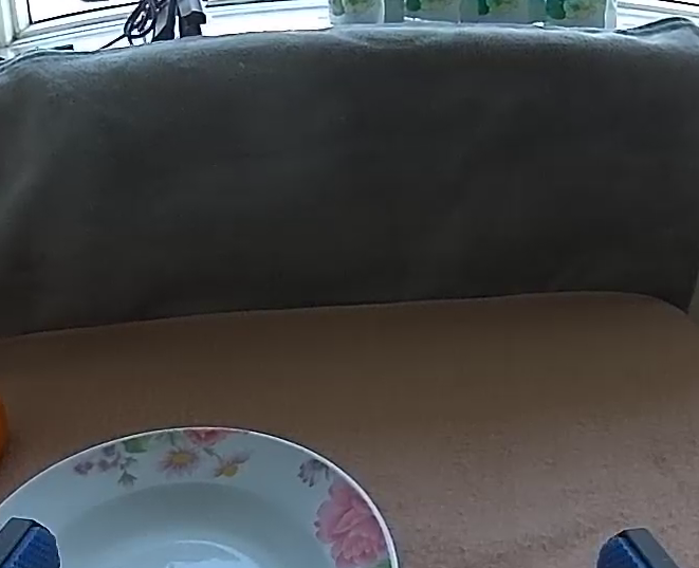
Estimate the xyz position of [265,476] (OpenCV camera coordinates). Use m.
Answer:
(-0.037, 0.086, 0.281)

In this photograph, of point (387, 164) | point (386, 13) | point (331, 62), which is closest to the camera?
point (331, 62)

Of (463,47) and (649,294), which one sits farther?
(649,294)

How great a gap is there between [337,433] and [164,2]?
1.083ft

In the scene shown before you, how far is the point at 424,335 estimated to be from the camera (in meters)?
0.405

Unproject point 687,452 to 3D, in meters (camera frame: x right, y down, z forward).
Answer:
(0.181, 0.085, 0.305)

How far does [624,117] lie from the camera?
37.6cm

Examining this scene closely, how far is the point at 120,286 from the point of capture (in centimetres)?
39.7

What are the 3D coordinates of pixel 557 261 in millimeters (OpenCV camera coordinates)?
(141, -17, 426)

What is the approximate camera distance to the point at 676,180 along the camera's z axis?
0.395 m

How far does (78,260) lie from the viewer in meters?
0.384

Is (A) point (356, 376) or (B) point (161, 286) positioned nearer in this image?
(A) point (356, 376)

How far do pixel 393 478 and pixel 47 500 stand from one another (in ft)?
0.542

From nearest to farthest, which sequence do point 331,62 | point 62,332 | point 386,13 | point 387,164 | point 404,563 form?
point 404,563 < point 331,62 < point 387,164 < point 62,332 < point 386,13

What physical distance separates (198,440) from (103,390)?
111 millimetres

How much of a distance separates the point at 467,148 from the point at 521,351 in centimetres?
12.7

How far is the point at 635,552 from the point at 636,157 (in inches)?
13.84

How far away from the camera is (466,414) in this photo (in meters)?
0.344

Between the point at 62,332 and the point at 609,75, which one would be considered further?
the point at 62,332

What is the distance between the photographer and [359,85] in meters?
0.363

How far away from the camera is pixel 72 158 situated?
0.356 m

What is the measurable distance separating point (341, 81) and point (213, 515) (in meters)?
0.242

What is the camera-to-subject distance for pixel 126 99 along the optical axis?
0.351 m
